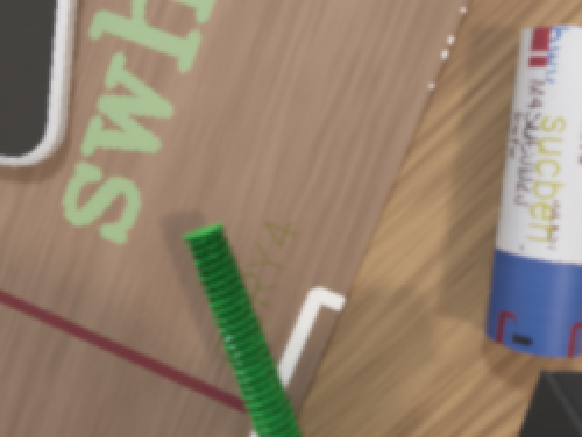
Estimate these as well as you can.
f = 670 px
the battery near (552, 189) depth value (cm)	14.0
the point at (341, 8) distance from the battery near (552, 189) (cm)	5.8
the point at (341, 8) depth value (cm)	15.1
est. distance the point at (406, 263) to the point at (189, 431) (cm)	6.6
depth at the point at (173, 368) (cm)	16.5
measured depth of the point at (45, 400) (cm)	16.8
